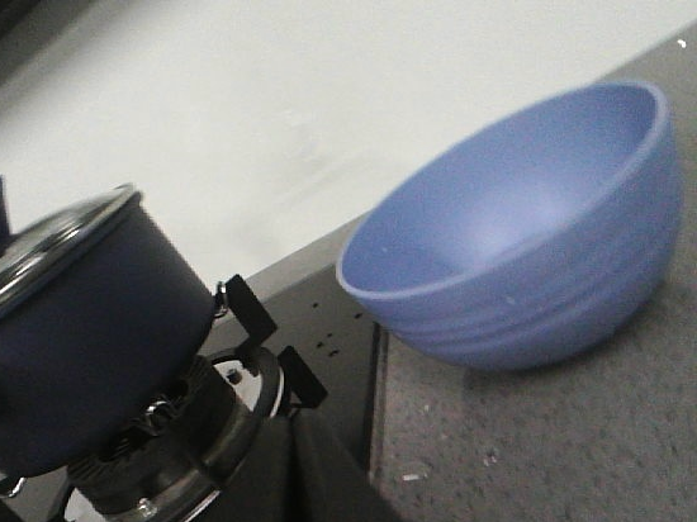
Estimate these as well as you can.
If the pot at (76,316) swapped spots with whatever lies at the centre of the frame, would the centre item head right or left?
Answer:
left
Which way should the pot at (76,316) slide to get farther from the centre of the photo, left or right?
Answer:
left
